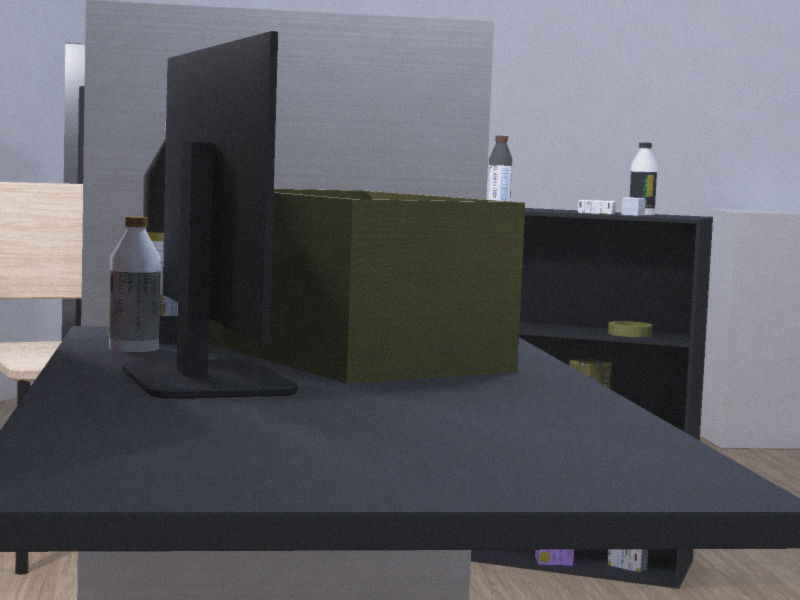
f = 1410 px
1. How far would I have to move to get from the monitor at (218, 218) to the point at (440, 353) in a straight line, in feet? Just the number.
1
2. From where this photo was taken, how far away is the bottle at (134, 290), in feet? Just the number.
6
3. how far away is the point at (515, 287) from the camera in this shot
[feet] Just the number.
6
